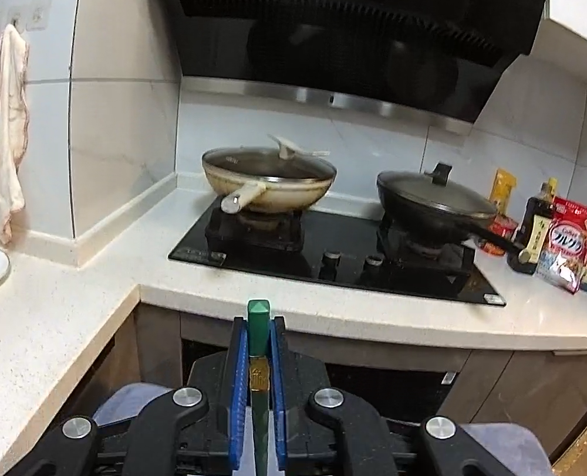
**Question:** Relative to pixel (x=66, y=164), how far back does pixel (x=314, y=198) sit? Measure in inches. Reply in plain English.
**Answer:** Approximately 10.5 inches.

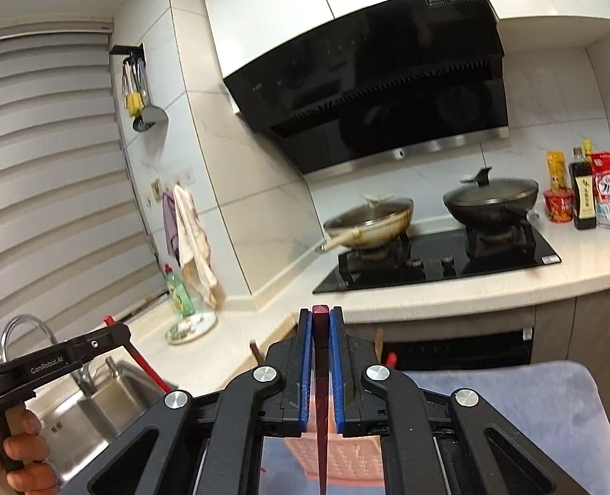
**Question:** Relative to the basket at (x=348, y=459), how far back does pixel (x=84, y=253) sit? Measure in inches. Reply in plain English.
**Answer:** Approximately 21.6 inches.

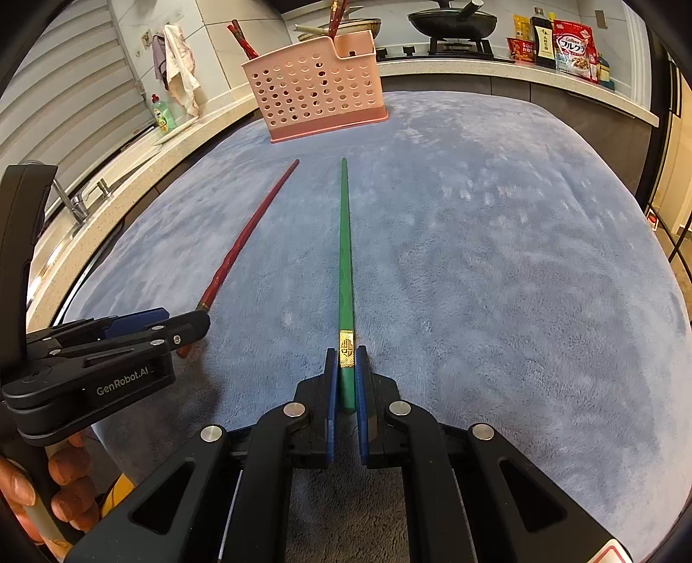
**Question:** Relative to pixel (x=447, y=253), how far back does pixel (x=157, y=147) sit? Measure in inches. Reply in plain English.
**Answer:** Approximately 19.5 inches.

